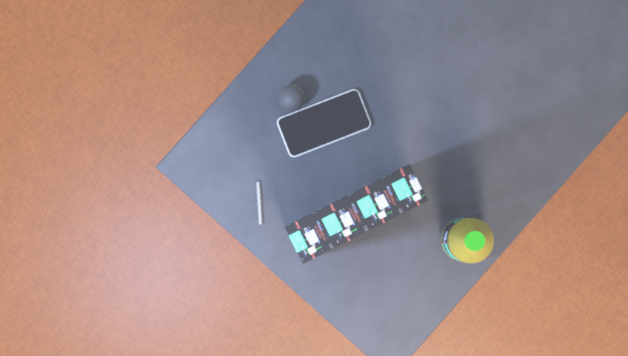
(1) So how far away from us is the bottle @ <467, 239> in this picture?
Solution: 2.14 metres
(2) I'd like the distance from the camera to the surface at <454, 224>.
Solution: 2.21 metres
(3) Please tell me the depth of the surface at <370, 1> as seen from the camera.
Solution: 2.32 metres
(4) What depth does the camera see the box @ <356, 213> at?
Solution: 2.03 metres
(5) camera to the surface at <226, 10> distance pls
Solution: 3.25 metres
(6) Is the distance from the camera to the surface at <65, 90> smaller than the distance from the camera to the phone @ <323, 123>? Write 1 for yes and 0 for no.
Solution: 0
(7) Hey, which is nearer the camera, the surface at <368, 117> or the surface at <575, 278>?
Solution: the surface at <368, 117>
